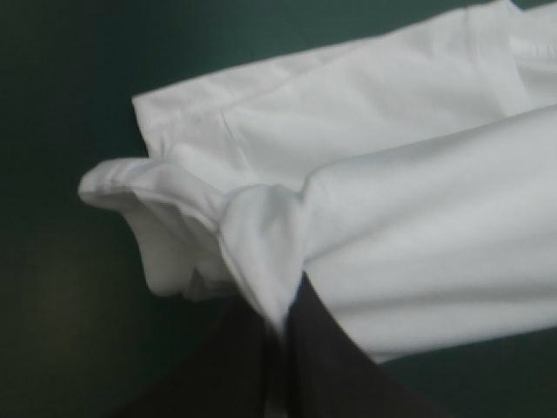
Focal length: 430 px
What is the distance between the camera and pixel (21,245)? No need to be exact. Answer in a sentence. Along the camera's viewing axis, pixel (21,245) is 26 centimeters out.
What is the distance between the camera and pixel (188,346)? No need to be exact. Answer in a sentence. Along the camera's viewing axis, pixel (188,346) is 27 centimeters out.
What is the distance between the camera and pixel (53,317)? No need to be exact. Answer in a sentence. Along the camera's viewing axis, pixel (53,317) is 26 centimeters out.
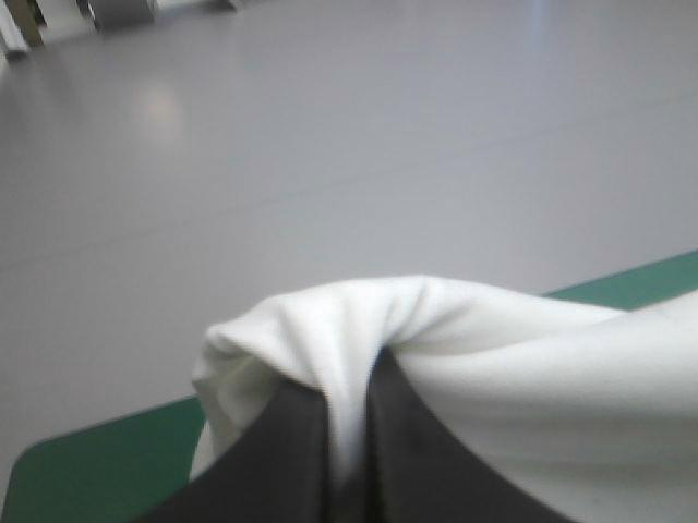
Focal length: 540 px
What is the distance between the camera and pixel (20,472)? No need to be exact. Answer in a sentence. Along the camera's viewing axis, pixel (20,472) is 66 centimeters out.
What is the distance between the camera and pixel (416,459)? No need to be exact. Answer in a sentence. Along the camera's viewing axis, pixel (416,459) is 7 centimeters out.
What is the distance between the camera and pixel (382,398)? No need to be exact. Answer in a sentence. Along the camera's viewing axis, pixel (382,398) is 9 centimeters out.
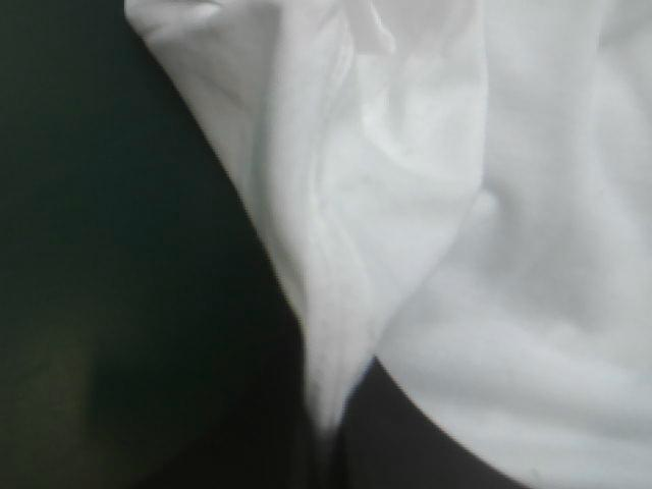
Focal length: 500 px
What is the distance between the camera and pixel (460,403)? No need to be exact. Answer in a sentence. Along the camera's viewing axis, pixel (460,403) is 13 centimeters out.
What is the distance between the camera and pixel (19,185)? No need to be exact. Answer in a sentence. Along the camera's viewing axis, pixel (19,185) is 12 centimeters out.
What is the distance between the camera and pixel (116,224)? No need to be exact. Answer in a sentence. Along the camera's viewing axis, pixel (116,224) is 12 centimeters out.
